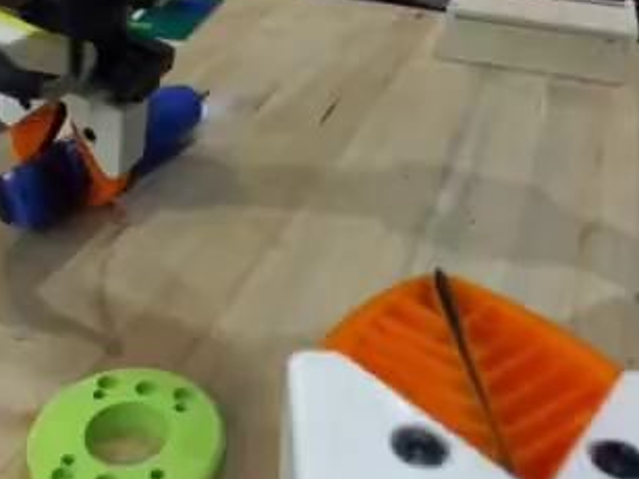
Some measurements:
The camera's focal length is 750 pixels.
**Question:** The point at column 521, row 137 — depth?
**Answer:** 673 millimetres

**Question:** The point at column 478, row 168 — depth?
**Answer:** 620 millimetres

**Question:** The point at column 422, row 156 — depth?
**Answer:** 630 millimetres

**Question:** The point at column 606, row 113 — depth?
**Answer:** 732 millimetres

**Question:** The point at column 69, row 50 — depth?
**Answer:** 419 millimetres

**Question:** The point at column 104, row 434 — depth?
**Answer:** 348 millimetres

